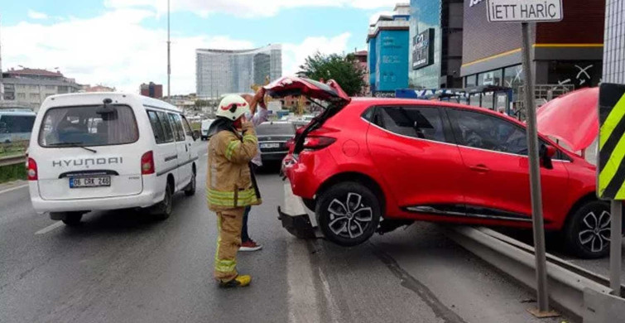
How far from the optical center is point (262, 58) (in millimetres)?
61844

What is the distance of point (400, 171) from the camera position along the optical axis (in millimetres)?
5477

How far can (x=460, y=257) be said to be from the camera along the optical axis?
5.77m

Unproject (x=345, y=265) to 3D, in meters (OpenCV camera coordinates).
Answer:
(0.35, 1.11, 5.52)

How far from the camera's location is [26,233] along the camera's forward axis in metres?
7.38

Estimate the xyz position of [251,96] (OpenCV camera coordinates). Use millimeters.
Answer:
(-771, -817, 6477)

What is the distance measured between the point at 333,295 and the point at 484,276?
1.59 m

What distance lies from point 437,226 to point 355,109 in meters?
2.30

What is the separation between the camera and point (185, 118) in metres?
10.5

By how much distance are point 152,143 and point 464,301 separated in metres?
4.74

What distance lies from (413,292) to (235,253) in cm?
170

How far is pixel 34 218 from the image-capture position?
8523mm

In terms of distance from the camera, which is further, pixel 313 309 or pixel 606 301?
pixel 313 309

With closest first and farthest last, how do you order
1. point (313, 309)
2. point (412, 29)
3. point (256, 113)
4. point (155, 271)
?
point (313, 309), point (155, 271), point (256, 113), point (412, 29)

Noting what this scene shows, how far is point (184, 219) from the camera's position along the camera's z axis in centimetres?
812

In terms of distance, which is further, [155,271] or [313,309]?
[155,271]

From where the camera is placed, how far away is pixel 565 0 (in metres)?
27.7

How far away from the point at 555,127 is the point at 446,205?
180cm

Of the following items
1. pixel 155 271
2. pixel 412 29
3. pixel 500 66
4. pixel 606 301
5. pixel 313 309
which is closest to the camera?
pixel 606 301

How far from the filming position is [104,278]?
5.23 m

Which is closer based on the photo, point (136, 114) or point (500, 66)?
point (136, 114)

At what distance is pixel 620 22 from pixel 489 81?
1576cm

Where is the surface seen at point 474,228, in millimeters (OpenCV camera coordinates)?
(1760, 723, 5586)
